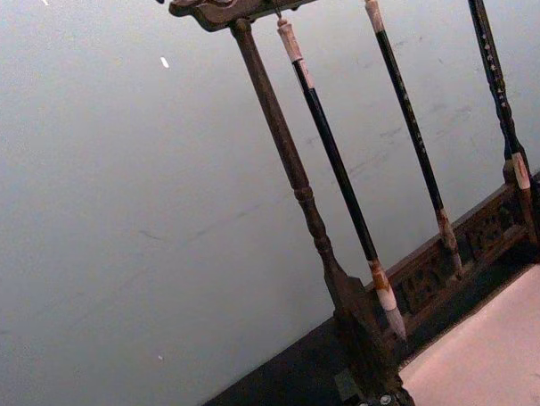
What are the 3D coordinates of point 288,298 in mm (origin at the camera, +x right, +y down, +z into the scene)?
(22, 116, 426)

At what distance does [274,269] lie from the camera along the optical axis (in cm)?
41.4

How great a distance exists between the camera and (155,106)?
1.108 feet

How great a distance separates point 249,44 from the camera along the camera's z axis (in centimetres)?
20.8

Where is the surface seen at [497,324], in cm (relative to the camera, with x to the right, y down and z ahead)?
(16.8, 8.9, 25.4)

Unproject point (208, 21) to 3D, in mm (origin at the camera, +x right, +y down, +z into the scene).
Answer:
(-36, -105, 202)

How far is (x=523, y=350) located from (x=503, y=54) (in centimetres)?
41.8

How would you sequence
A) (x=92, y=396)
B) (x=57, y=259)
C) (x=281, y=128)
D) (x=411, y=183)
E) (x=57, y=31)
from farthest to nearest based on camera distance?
1. (x=411, y=183)
2. (x=92, y=396)
3. (x=57, y=259)
4. (x=57, y=31)
5. (x=281, y=128)

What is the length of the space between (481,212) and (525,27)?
0.37 metres

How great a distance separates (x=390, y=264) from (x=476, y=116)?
237 millimetres

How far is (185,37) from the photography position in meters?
0.34

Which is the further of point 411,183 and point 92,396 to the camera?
point 411,183

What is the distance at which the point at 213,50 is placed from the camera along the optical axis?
0.35 meters

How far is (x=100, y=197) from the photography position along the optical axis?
13.25 inches

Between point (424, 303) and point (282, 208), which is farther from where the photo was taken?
point (282, 208)

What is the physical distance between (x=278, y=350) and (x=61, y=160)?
0.32 metres

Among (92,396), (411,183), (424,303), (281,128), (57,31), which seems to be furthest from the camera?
(411,183)

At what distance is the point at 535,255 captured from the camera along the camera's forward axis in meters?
0.30

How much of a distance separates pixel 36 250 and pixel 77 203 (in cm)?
5.6

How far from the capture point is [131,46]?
0.32m

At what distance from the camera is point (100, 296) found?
35.4 cm

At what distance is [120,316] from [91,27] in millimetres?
278

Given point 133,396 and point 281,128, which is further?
point 133,396
